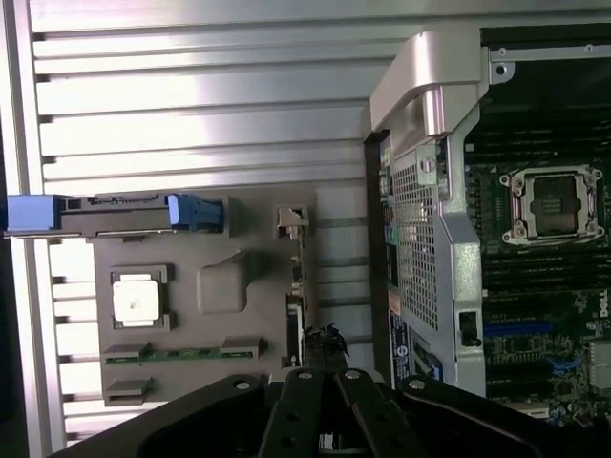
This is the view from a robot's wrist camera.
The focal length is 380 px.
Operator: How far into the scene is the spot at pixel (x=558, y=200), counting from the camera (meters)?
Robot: 0.359 m, roughly.
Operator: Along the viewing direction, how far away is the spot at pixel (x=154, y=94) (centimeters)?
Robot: 36.9 cm or so.
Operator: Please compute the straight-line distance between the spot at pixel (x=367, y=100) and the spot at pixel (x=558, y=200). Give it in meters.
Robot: It comes to 0.210 m.
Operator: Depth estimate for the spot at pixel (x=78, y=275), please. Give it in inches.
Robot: The depth is 14.6 in.
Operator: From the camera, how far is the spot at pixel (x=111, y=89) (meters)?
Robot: That's 0.369 m.
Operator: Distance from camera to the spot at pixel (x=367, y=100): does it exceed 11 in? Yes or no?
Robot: yes
